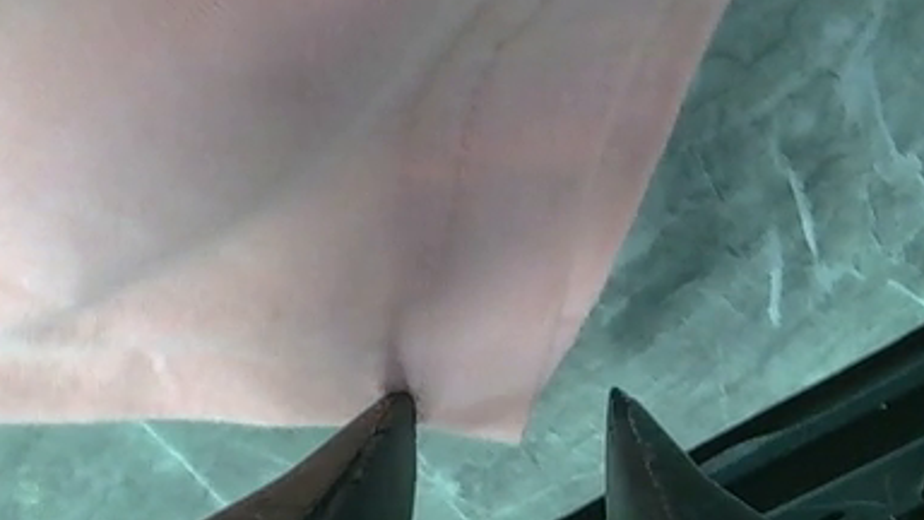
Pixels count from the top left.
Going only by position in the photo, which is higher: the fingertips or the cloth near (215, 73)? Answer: the cloth near (215, 73)
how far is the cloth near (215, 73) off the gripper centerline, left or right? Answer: 30 mm left
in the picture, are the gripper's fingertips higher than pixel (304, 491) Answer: yes
